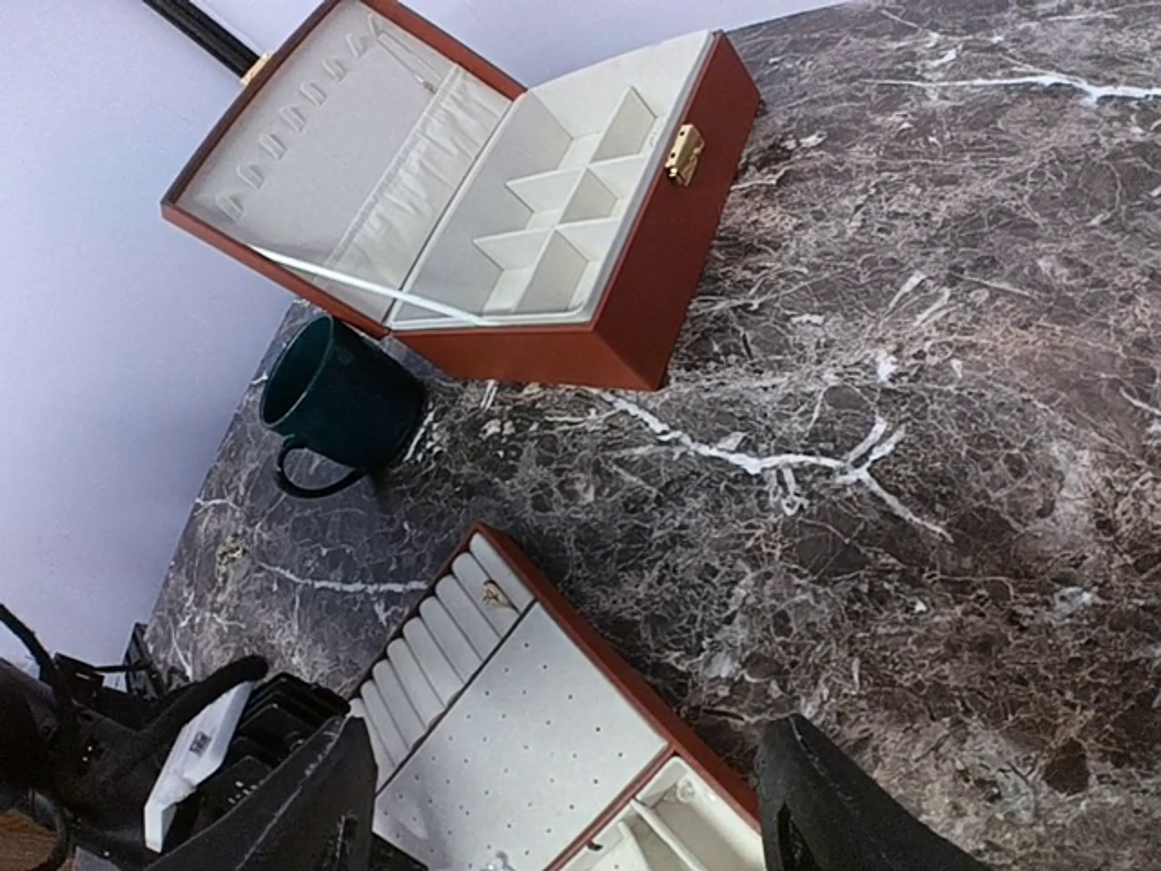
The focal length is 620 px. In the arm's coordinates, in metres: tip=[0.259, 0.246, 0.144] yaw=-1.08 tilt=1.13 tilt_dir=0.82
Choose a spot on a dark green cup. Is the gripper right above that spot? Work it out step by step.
Dark green cup: pixel (345, 403)
Spot straight below the gripper: (794, 762)
Offset right in the image ≈ -0.225 m
Offset up in the image ≈ 0.216 m
Image right, in the arm's axes = (cos(yaw), sin(yaw)) = (cos(-1.08), sin(-1.08)) = (0.471, -0.882)
Image up, in the arm's axes = (-sin(yaw), cos(yaw)) = (0.882, 0.471)
Move = offset right × image right + offset up × image up = -0.225 × (0.471, -0.882) + 0.216 × (0.882, 0.471) = (0.085, 0.300) m
Goal = tip + move = (0.259, 0.246) + (0.085, 0.300) = (0.344, 0.546) m
Length of the move = √(0.085² + 0.300²) = 0.312 m
Lined up (within 0.02 m)? 0.312 ≥ 0.02, so no
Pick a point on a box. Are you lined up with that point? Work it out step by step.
Box: pixel (381, 167)
Spot straight below the gripper: (794, 762)
Offset right in the image ≈ -0.171 m
Offset up in the image ≈ 0.363 m
Image right, in the arm's axes = (cos(yaw), sin(yaw)) = (cos(-1.08), sin(-1.08)) = (0.471, -0.882)
Image up, in the arm's axes = (-sin(yaw), cos(yaw)) = (0.882, 0.471)
Move = offset right × image right + offset up × image up = -0.171 × (0.471, -0.882) + 0.363 × (0.882, 0.471) = (0.240, 0.322) m
Goal = tip + move = (0.259, 0.246) + (0.240, 0.322) = (0.499, 0.568) m
Length of the move = √(0.240² + 0.322²) = 0.402 m
Lined up (within 0.02 m)? 0.402 ≥ 0.02, so no
